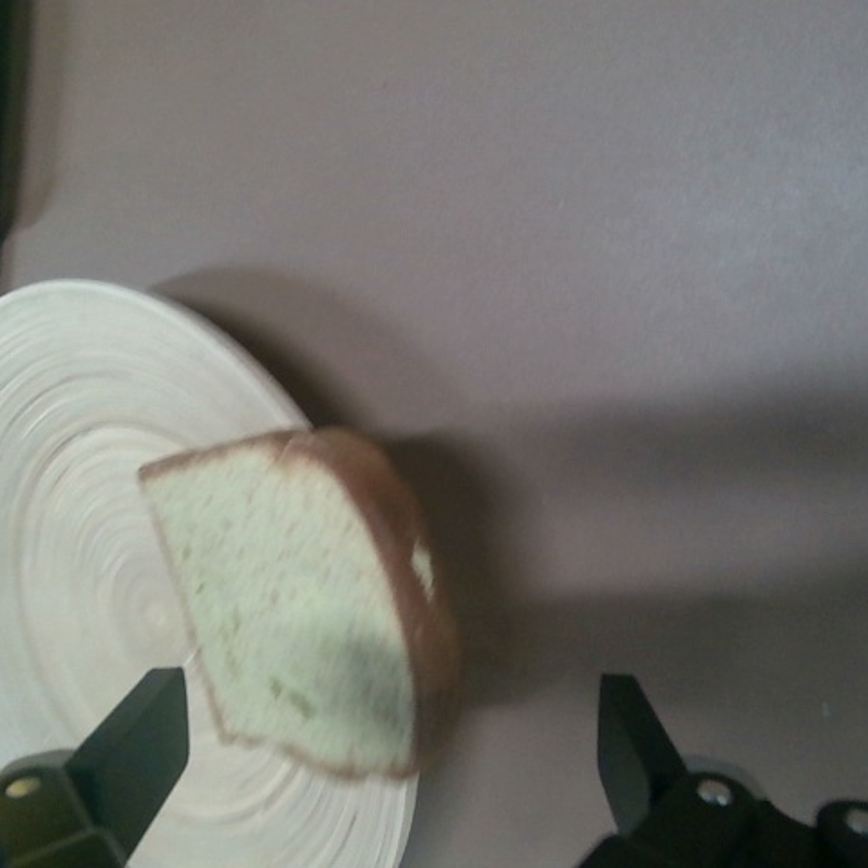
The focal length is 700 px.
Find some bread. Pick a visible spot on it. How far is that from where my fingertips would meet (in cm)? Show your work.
Where the fingertips would meet: at (399, 691), depth ≈ 16.4 cm
Bread: at (293, 541), depth ≈ 21.7 cm
Forward = object depth − fingertip depth = 21.7 − 16.4 = 5.3 cm
Right of the fingertips ≈ -3.6 cm
Down from the fingertips ≈ -2.7 cm
Straight-line distance = √(forward² + right² + down²) = √(5.3² + (-3.6)² + (-2.7)²) = 7.0 cm
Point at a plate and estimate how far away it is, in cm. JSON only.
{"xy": [40, 597], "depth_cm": 35.5}
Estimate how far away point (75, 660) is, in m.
0.353
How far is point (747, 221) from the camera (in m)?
0.192
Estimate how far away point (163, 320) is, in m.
0.256
